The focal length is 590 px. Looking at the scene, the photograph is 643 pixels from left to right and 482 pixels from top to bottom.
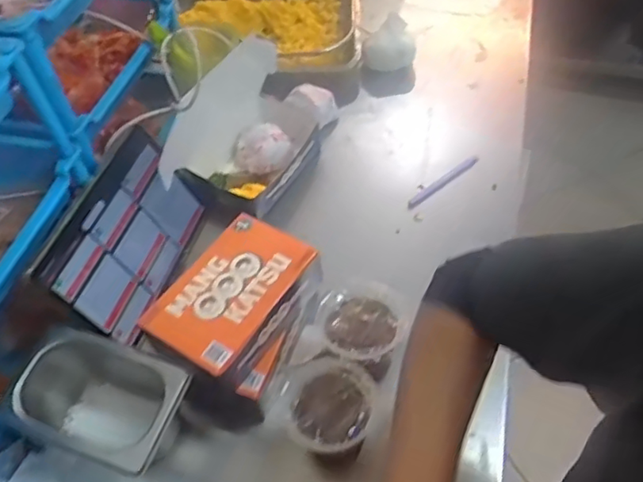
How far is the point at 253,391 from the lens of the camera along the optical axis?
0.600m

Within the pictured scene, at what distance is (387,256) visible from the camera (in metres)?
0.800

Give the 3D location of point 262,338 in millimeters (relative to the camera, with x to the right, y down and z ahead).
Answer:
(-60, 99, 593)

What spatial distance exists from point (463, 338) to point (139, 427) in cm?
39.5

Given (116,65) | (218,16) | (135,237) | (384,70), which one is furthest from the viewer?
(218,16)

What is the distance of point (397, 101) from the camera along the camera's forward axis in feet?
3.072

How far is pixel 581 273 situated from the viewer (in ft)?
1.203

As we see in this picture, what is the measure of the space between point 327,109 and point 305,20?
0.795 ft

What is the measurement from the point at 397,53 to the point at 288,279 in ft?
1.710

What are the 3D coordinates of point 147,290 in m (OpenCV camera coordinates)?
(-0.217, 0.062, 0.730)

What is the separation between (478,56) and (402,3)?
31.7 centimetres

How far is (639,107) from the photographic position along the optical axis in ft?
6.374

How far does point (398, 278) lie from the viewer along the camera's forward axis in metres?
0.805

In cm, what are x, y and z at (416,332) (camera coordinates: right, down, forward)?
(6.5, 6.2, 40.0)

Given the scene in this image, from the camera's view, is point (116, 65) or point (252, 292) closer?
point (252, 292)

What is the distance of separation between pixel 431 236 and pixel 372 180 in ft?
0.445

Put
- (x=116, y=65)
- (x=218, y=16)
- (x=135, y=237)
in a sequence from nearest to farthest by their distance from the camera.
1. (x=135, y=237)
2. (x=116, y=65)
3. (x=218, y=16)

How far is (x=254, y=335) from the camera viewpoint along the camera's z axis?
0.573 metres

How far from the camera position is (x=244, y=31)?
111.9cm

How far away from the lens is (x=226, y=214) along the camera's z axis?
84.2 centimetres

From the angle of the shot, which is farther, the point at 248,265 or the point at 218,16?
the point at 218,16

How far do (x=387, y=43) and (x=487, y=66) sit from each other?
0.568 feet
